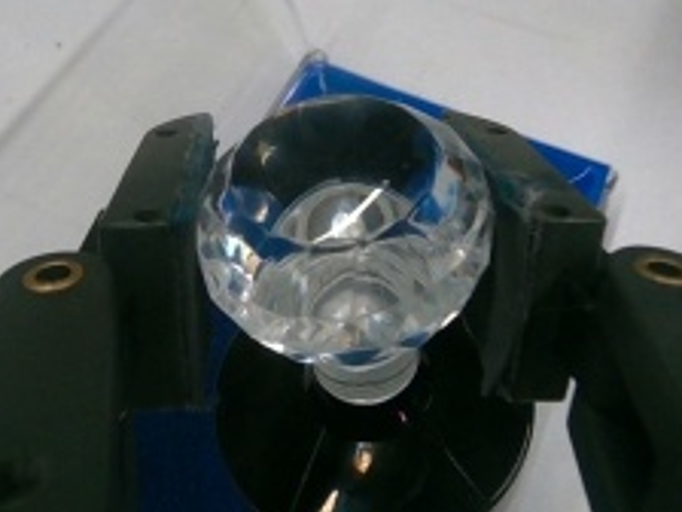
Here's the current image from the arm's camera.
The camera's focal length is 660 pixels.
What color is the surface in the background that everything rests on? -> White or light grey
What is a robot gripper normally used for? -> It is used for grasping, holding and moving objects.
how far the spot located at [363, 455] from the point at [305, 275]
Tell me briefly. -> That's roughly 31 mm.
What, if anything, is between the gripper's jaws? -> A clear, faceted, crystal-like knob is between the gripper's jaws.
